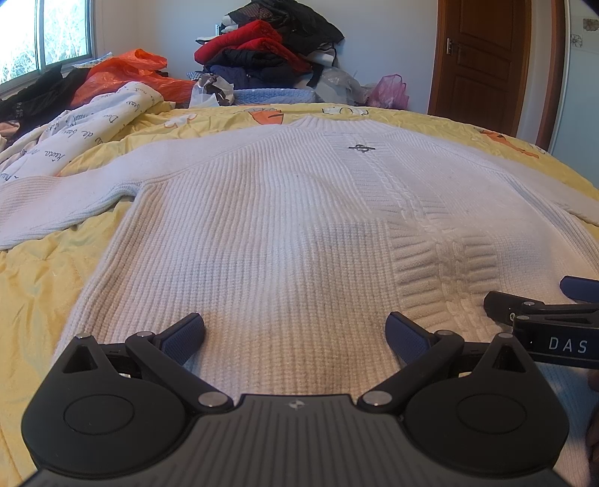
Which one is more distant from the lens: the brown door or pixel 524,252? (Use "can't see it" if it's out of view.)

the brown door

Depth reading at the orange plastic bag? No need to be exact. Don't use digits. (Use "can't see it" if it's out of view.)

sixty-two centimetres

white knit sweater visible? Reply YES or NO.

YES

